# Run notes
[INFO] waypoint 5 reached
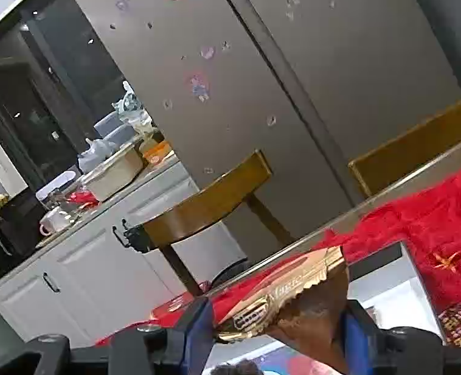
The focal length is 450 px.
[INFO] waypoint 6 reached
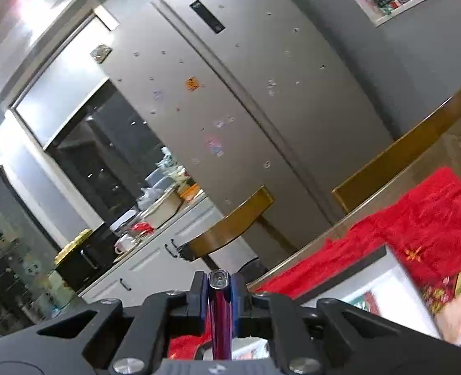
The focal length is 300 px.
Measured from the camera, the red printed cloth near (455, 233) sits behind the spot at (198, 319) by 0.20 m.
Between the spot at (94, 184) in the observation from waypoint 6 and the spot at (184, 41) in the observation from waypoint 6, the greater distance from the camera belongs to the spot at (94, 184) in the observation from waypoint 6.
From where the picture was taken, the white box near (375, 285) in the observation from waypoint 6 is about 0.33 m away.
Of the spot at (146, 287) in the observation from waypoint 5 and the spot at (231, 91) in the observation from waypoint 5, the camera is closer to the spot at (231, 91) in the observation from waypoint 5.
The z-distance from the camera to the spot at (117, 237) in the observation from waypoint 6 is 2.23 m.
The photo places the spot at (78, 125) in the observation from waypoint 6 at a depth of 2.23 m.
